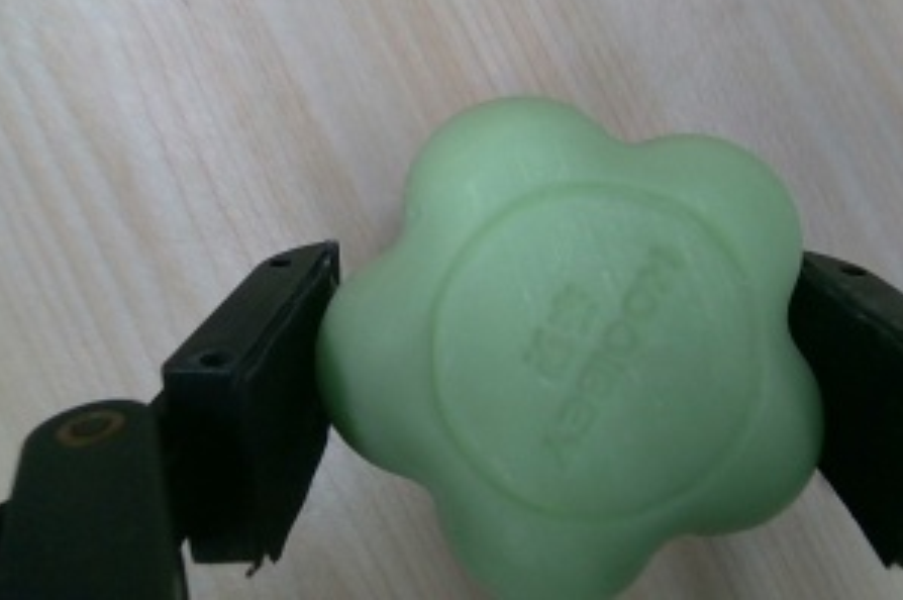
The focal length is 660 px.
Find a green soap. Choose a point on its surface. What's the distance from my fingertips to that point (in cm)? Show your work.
Where the fingertips would meet: at (541, 274), depth: about 11.2 cm
Green soap: at (565, 374), depth: about 7.1 cm
Ahead = object depth - fingertip depth = 7.1 - 11.2 = -4.1 cm
Right of the fingertips: about -0.1 cm
Down from the fingertips: about 0.8 cm
Straight-line distance = sqrt(ahead^2 + right^2 + down^2) = sqrt((-4.1)^2 + (-0.1)^2 + 0.8^2) = 4.2 cm
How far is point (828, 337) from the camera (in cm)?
8.0
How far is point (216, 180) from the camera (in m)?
0.123
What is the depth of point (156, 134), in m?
0.122
